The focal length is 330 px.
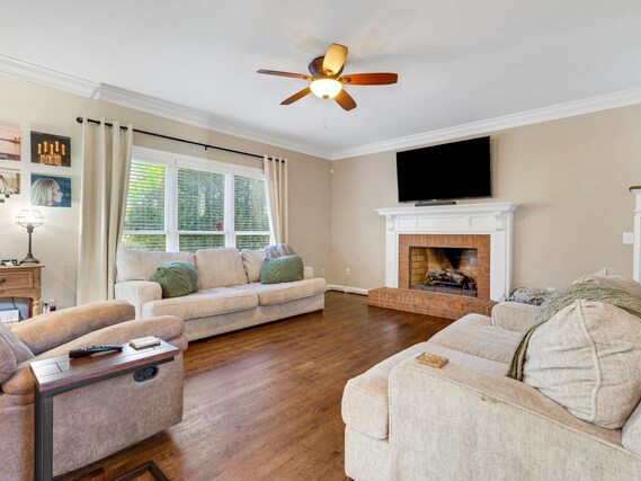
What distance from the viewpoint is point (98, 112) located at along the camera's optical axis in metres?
3.64

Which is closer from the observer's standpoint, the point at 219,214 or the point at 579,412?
the point at 579,412

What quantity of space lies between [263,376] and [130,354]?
4.27ft

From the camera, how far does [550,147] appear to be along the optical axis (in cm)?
406

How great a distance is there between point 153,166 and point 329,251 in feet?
11.0

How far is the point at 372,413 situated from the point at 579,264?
3880mm

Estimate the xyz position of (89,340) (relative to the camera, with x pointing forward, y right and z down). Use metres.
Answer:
(1.59, -1.10, 0.48)

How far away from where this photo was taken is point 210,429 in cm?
184

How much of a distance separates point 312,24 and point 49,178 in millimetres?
2977

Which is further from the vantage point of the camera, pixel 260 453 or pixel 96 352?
pixel 260 453

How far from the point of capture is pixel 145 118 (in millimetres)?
3993

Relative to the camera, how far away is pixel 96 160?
3592 millimetres

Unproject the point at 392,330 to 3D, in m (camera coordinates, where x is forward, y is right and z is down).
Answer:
(3.67, 0.81, 1.01)

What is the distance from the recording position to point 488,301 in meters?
4.08

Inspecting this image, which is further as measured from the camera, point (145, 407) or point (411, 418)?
point (145, 407)

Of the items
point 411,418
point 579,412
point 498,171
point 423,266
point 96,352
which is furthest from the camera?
point 423,266

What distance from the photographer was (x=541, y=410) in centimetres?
94

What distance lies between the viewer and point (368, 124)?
466 cm

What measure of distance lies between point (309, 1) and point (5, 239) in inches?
135

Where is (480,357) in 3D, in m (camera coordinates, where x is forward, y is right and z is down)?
(1.77, 0.86, 0.63)

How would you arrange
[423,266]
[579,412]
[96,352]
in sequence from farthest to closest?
1. [423,266]
2. [96,352]
3. [579,412]

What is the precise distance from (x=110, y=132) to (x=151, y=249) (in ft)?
4.59

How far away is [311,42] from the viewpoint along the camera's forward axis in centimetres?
267
